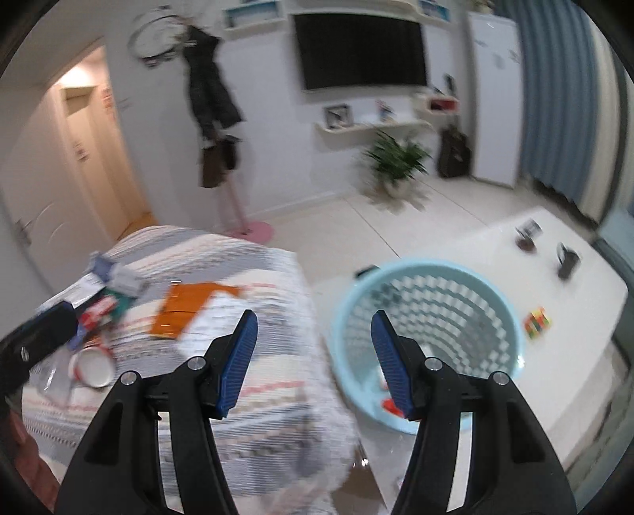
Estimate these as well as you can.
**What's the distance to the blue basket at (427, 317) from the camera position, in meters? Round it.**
It's 0.42 m away.

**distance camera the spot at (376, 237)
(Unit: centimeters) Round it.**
151 cm.

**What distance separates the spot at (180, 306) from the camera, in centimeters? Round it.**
It's roughly 25 cm from the lens.

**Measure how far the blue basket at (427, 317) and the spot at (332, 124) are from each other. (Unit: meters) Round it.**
Around 1.60 m.

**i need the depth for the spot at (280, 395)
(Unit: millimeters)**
Approximately 179 mm.

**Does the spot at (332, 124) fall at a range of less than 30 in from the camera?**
no

